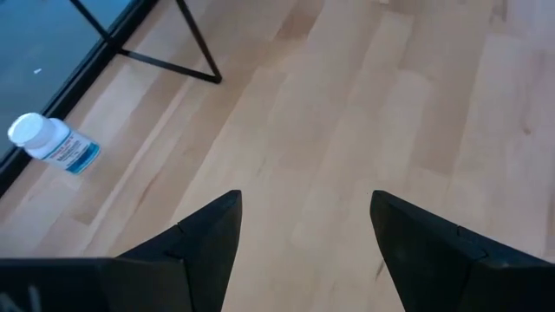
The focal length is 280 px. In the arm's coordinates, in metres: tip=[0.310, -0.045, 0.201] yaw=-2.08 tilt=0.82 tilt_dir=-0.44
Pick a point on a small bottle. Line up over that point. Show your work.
Small bottle: pixel (53, 143)
Where the gripper would land: (305, 266)
Error right in the picture ≈ -0.290 m
Error up in the picture ≈ 0.132 m
Picture right, in the arm's axes = (cos(yaw), sin(yaw)) = (cos(-2.08), sin(-2.08)) = (-0.487, -0.873)
Picture up, in the arm's axes = (-sin(yaw), cos(yaw)) = (0.873, -0.487)
Move = error right × picture right + error up × picture up = -0.290 × (-0.487, -0.873) + 0.132 × (0.873, -0.487) = (0.256, 0.189) m
Goal = tip + move = (0.310, -0.045) + (0.256, 0.189) = (0.566, 0.144) m
Distance to move = √(0.256² + 0.189²) = 0.318 m
Already lined up (within 0.02 m)? 0.318 ≥ 0.02, so no
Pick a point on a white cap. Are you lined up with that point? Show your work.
White cap: pixel (29, 131)
Where the gripper would land: (305, 266)
Error right in the picture ≈ -0.302 m
Error up in the picture ≈ 0.136 m
Picture right, in the arm's axes = (cos(yaw), sin(yaw)) = (cos(-2.08), sin(-2.08)) = (-0.487, -0.873)
Picture up, in the arm's axes = (-sin(yaw), cos(yaw)) = (0.873, -0.487)
Move = error right × picture right + error up × picture up = -0.302 × (-0.487, -0.873) + 0.136 × (0.873, -0.487) = (0.266, 0.197) m
Goal = tip + move = (0.310, -0.045) + (0.266, 0.197) = (0.576, 0.152) m
Distance to move = √(0.266² + 0.197²) = 0.331 m
Lined up (within 0.02 m)? 0.331 ≥ 0.02, so no
